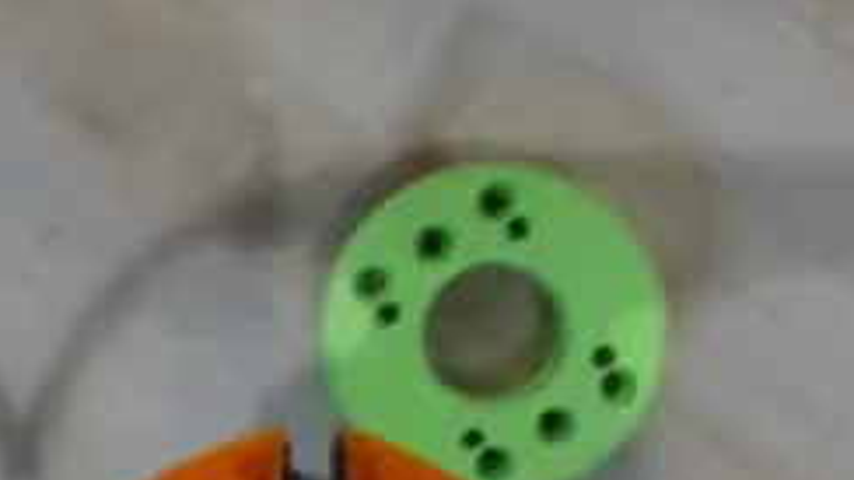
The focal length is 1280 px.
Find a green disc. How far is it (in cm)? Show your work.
Location: (488, 229)
Endpoints: (349, 245), (648, 398)
Size in pixels = sqrt((648 - 349)^2 + (398 - 245)^2) = 336 px
Actual size ≈ 8.7 cm
Distance from the camera = focal length * actual size / size in pixels = 1280 * 8.7 / 336 = 33.1 cm
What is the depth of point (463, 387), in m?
0.347
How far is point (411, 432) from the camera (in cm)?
33.5
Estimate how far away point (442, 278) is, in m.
0.328
